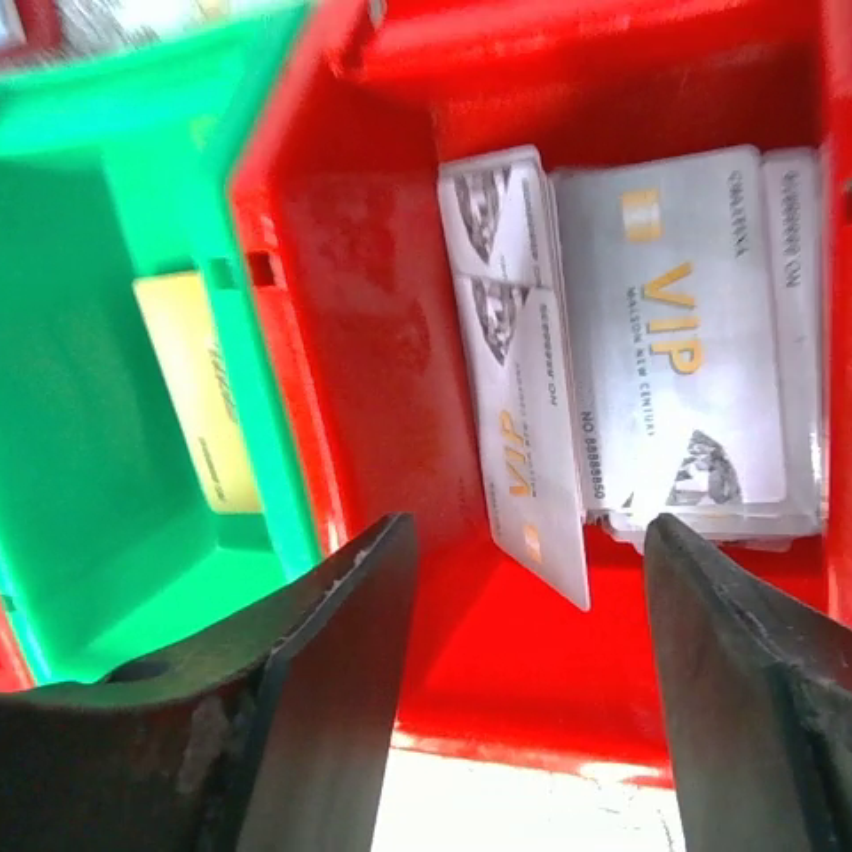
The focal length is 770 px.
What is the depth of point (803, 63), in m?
0.166
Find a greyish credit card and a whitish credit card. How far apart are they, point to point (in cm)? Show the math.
Greyish credit card: pixel (662, 220), depth ≈ 17.7 cm
Whitish credit card: pixel (494, 194), depth ≈ 18.6 cm
Difference across the image ≈ 4.0 cm
Depth difference = 18.6 - 17.7 = 0.9 cm
Total distance = √(difference across the image² + depth difference²) = √(4.0² + 0.9²) = 4.1 cm
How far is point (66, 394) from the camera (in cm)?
23.9
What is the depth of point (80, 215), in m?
0.241
